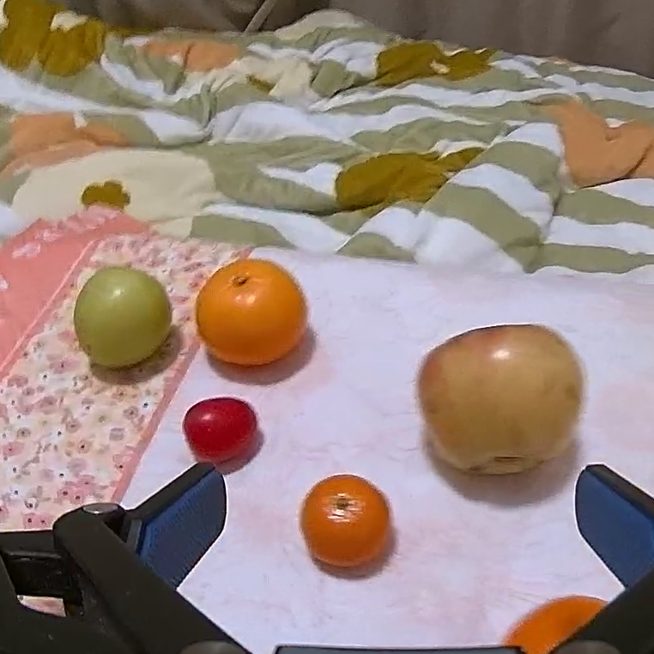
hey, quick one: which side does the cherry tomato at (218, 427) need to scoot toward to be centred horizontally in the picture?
Right.

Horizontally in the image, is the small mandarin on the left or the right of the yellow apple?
Left.

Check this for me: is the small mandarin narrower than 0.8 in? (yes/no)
No.

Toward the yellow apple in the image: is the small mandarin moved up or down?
Up.

